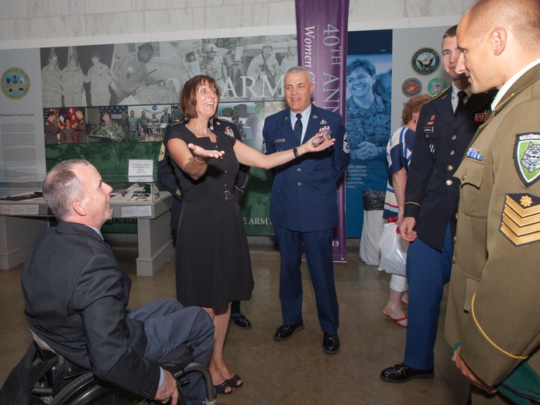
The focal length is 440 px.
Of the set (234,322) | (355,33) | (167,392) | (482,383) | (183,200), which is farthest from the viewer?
(355,33)

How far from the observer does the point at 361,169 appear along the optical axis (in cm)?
582

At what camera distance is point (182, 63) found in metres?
5.95

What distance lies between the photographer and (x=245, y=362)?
9.83ft

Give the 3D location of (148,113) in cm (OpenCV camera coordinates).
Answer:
(-170, -124, 604)

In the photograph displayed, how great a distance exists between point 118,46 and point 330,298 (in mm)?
4757

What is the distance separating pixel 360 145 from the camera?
580 cm

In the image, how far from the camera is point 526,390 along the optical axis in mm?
1088

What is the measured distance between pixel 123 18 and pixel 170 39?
82cm

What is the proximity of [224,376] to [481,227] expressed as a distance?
1.91 metres

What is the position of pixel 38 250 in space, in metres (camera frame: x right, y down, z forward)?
(-0.86, 0.18, 1.58)

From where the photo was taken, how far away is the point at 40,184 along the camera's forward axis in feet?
19.9

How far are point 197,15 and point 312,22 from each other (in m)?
1.73

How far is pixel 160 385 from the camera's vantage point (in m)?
1.58

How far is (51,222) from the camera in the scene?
632 cm

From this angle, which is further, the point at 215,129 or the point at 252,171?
the point at 252,171

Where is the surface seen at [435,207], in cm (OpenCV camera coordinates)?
(87, 3, 236)

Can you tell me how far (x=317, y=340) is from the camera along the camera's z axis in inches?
131

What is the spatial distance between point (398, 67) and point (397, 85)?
22 centimetres

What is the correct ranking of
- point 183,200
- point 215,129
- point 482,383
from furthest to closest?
point 215,129
point 183,200
point 482,383

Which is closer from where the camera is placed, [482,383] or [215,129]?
[482,383]

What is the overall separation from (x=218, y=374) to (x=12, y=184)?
4839 mm

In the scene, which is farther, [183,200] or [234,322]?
[234,322]
